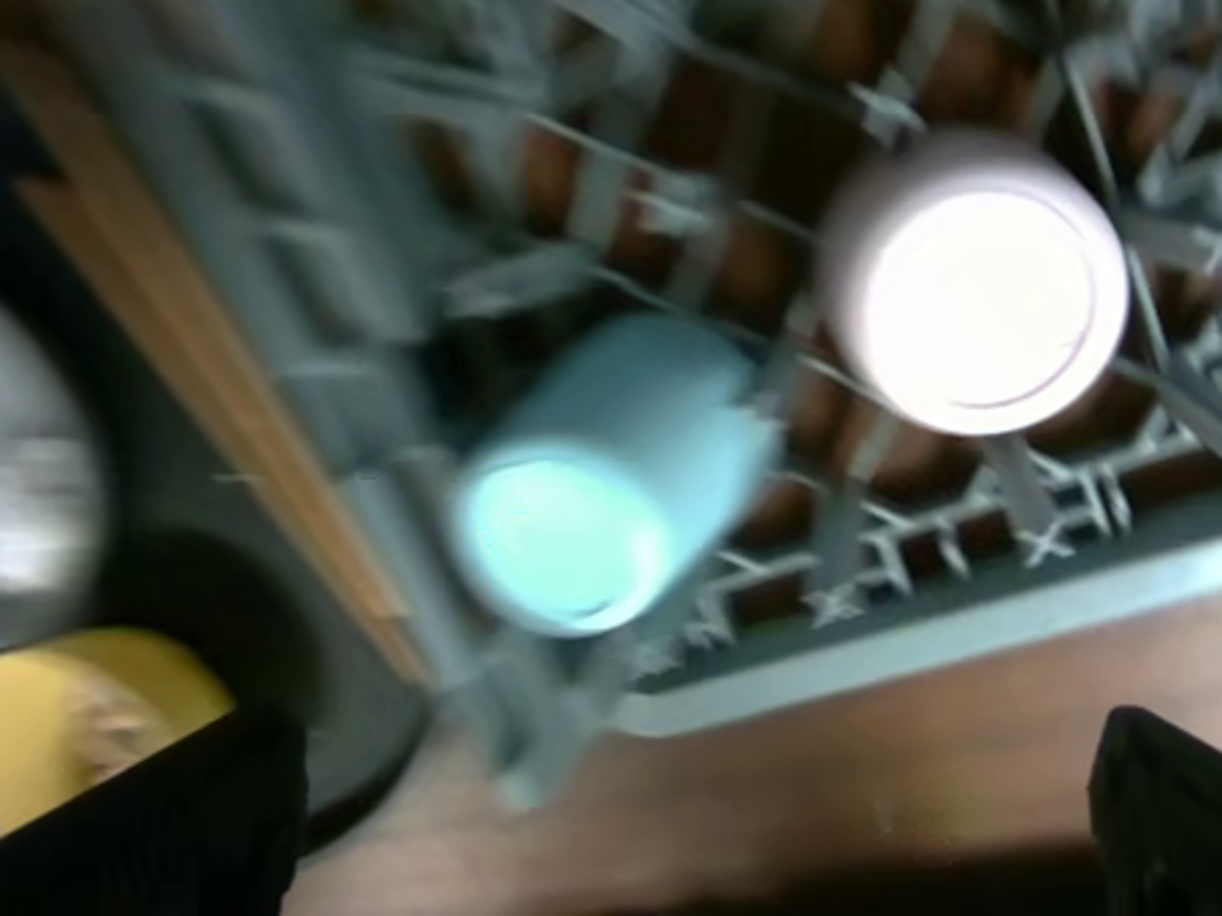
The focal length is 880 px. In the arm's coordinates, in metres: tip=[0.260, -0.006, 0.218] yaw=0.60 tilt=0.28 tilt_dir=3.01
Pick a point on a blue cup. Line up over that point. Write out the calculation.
Blue cup: pixel (613, 472)
Going straight down, the gripper lands at: (833, 380)
Gap right in the image ≈ -0.044 m
Gap up in the image ≈ -0.004 m
Image right, in the arm's axes = (cos(yaw), sin(yaw)) = (cos(0.60), sin(0.60)) = (0.825, 0.565)
Image up, in the arm's axes = (-sin(yaw), cos(yaw)) = (-0.565, 0.825)
Move = gap right · image right + gap up · image up = -0.044 · (0.825, 0.565) + (-0.004) · (-0.565, 0.825) = (-0.034, -0.028) m
New position = tip + move = (0.260, -0.006) + (-0.034, -0.028) = (0.226, -0.034) m
Length of the move = √((-0.034)² + (-0.028)²) = 0.044 m
Lined up before moving (within 0.02 m)? 0.044 ≥ 0.02, so no
